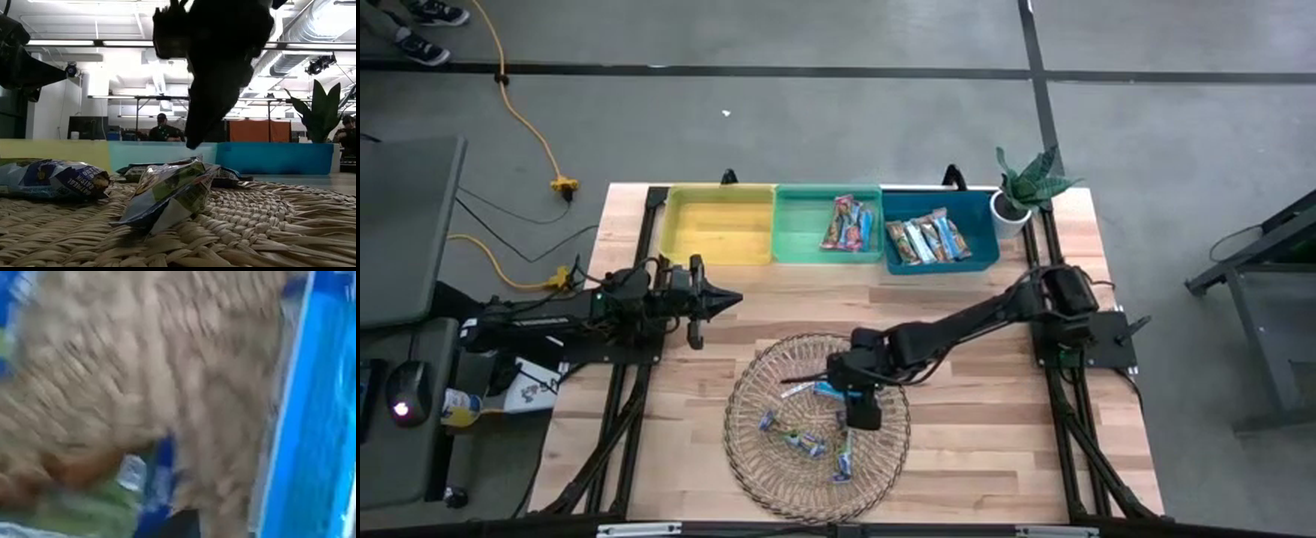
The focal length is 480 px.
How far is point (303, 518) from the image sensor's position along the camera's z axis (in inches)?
5.11

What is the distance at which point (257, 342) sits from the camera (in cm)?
15.8

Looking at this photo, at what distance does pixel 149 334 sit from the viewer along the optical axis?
17.0 centimetres

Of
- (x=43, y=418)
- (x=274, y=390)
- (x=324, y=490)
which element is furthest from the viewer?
(x=43, y=418)

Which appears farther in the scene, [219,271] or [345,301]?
[219,271]

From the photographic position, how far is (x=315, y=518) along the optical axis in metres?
0.13

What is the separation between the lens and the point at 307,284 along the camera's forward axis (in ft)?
0.46

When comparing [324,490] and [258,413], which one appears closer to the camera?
[324,490]

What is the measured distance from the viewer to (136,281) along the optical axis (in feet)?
0.57

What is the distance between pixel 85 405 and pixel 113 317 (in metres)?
0.03

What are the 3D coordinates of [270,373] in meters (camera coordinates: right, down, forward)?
(0.031, -0.010, 0.155)

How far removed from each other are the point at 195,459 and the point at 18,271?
8.2cm

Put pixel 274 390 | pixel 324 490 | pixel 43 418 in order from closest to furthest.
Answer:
pixel 324 490 → pixel 274 390 → pixel 43 418

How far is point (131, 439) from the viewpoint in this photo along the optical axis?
0.537ft

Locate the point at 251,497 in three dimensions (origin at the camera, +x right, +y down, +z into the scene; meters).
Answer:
(0.023, 0.030, 0.149)

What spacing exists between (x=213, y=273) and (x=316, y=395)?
0.195 ft

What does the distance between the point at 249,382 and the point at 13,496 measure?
0.262ft

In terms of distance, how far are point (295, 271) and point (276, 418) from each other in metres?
0.05

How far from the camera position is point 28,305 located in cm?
18.1

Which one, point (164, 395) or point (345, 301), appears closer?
point (345, 301)

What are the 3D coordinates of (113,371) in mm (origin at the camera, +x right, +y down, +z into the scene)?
(-21, -11, 172)

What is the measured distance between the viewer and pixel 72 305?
0.587 feet

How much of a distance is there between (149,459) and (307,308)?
6.5 cm
